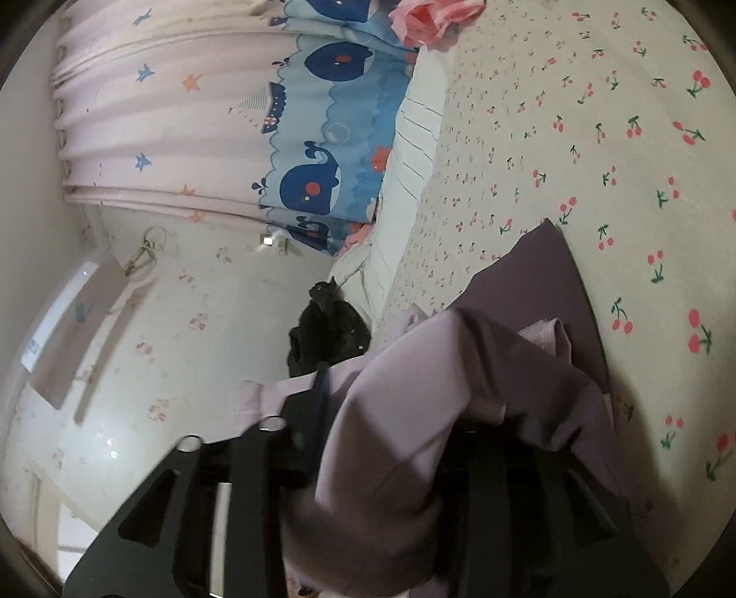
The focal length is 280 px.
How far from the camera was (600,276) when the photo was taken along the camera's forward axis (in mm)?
117

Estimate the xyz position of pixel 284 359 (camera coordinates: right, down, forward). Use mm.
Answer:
(-395, 284, 1291)

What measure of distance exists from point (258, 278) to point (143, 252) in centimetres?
87.4

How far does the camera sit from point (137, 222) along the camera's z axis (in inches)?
51.10

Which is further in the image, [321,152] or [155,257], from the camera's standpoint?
[155,257]

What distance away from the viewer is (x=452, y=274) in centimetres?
34.3

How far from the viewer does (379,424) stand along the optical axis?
7.4 centimetres

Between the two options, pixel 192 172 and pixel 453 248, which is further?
pixel 192 172

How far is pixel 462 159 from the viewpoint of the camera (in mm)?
354

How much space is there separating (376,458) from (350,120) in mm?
979

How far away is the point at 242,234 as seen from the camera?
133.8 centimetres

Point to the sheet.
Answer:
(598, 115)

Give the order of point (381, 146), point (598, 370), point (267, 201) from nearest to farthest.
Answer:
point (598, 370) → point (381, 146) → point (267, 201)

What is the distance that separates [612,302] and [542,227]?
0.082 m

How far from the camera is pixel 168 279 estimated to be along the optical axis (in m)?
1.401

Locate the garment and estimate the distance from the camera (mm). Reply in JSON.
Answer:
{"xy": [543, 285], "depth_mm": 163}

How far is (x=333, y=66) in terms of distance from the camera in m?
0.693

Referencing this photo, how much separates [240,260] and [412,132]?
1.198 m

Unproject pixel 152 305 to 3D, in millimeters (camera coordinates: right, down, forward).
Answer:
(-1222, 33, 1276)
